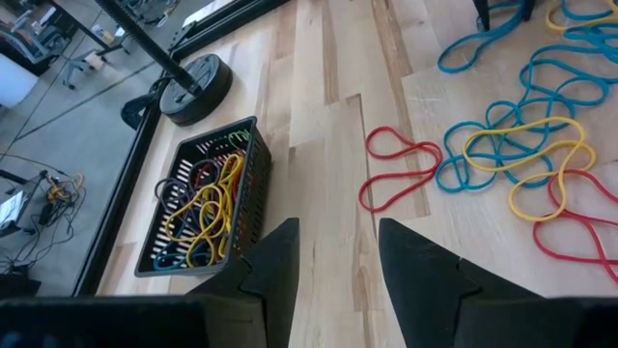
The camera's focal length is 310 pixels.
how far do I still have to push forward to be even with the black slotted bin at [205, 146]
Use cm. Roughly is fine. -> Roughly 24cm.
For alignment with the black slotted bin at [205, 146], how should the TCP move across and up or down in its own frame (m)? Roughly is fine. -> Move 0.13m to the left and 0.03m down.
